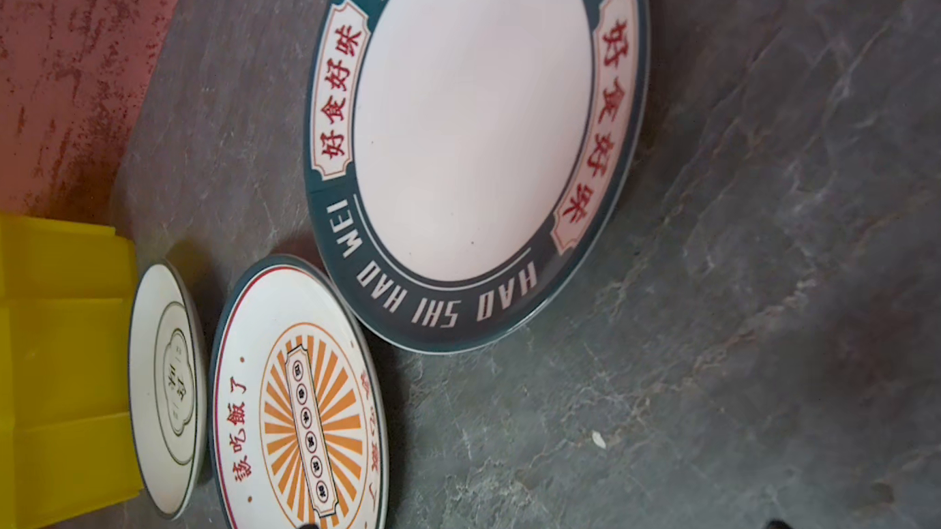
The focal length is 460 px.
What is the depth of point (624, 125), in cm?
13.5
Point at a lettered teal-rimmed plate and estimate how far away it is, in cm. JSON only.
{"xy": [481, 78], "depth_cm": 18.3}
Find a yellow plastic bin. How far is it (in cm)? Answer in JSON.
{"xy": [39, 461], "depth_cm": 34.6}
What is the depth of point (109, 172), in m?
0.503
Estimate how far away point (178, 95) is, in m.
0.373
